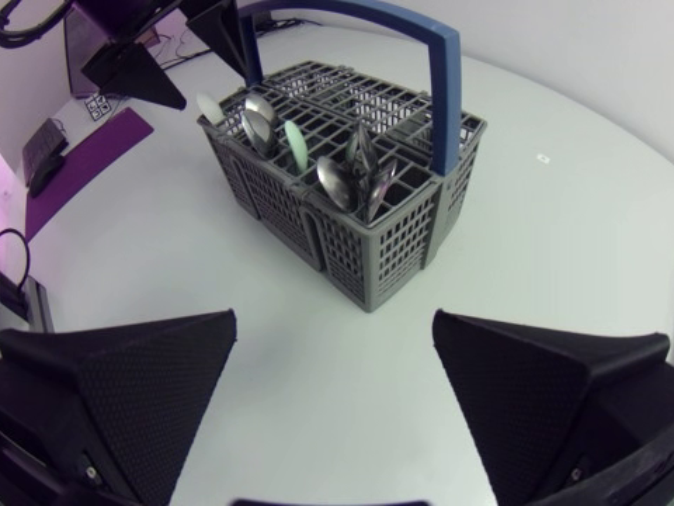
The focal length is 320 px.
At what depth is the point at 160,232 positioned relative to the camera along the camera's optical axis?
35.1 cm

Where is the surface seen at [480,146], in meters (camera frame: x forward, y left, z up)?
(0.379, -0.193, 0.140)

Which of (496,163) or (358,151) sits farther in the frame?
(496,163)

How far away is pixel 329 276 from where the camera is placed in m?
0.280

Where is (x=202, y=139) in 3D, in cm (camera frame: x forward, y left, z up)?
(45.5, 21.5, 17.8)

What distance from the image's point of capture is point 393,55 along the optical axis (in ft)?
1.882

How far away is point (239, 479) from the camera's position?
0.197m

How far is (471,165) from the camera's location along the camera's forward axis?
0.247 metres

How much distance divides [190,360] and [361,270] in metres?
0.151

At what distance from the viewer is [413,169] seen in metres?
0.195

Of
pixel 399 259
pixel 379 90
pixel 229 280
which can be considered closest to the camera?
pixel 399 259

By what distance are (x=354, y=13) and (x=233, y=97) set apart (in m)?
0.180

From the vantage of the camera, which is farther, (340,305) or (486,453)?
(340,305)

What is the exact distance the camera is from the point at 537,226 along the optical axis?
0.299 meters

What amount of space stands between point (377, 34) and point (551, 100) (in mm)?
460

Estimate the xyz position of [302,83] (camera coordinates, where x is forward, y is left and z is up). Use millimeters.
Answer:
(276, 33, 163)

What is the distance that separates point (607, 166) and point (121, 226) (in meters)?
0.714

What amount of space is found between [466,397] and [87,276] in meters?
0.439

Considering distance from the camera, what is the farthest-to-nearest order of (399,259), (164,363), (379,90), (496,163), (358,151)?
(496,163) → (379,90) → (399,259) → (358,151) → (164,363)

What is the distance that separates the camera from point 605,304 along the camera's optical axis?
236 millimetres

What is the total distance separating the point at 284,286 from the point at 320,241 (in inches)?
3.15

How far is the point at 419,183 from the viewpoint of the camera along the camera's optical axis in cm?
20.0
